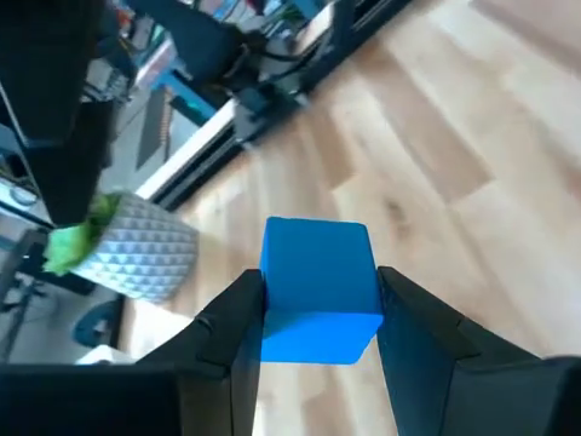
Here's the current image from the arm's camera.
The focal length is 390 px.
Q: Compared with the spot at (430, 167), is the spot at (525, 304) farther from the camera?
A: No.
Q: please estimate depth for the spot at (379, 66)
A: Around 48.4 cm.
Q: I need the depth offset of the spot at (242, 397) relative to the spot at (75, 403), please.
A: Around 3.8 cm.
